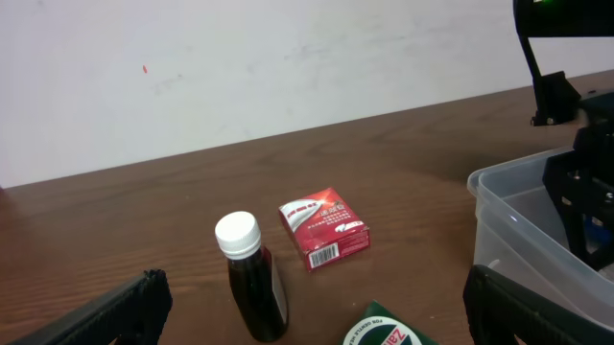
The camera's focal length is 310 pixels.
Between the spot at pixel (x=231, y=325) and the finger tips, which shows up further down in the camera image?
The spot at pixel (x=231, y=325) is further down in the camera image.
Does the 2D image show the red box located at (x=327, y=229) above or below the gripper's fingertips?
In the 2D image, the red box located at (x=327, y=229) is above the gripper's fingertips.
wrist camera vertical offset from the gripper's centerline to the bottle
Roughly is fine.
I'd say 4 inches down.
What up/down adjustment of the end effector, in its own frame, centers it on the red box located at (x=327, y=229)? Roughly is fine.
Go 5 inches down.
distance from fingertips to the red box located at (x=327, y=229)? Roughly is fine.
The gap is 9 inches.
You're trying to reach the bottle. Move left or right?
The answer is left.
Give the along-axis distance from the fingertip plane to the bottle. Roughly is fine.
4 inches in the pointing direction.
